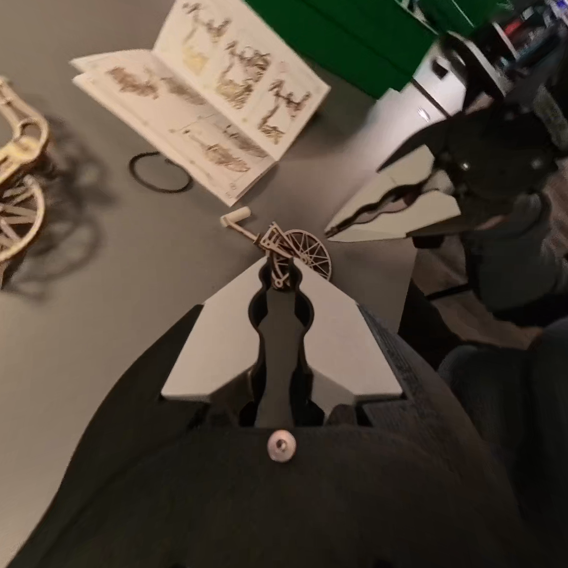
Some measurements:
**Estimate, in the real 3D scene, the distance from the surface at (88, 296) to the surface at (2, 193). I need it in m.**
0.074m.

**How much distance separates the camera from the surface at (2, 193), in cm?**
14.1cm.

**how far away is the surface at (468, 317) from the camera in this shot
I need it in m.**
1.477m.

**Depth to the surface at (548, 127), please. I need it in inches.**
6.2in.

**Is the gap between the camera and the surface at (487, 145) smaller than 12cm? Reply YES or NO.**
NO.

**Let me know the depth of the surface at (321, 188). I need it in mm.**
285mm.

